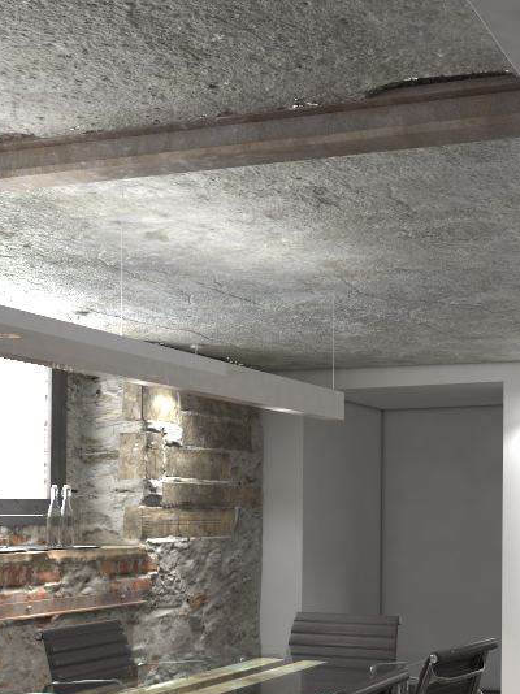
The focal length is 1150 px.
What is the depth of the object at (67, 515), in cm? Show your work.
Endpoints: (69, 485), (67, 546)
True size ≈ 29.6 cm
Size in pixels = √((69 - 67)² + (546 - 485)²) = 61 px
Depth = focal length × true size / size in pixels = 1150 × 29.6 / 61 = 558.0 cm
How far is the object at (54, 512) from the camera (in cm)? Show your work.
Endpoints: (53, 484), (53, 547)
True size ≈ 29.7 cm
Size in pixels = 547 - 484 = 63 px
Depth = focal length × true size / size in pixels = 1150 × 29.7 / 63 = 542.1 cm
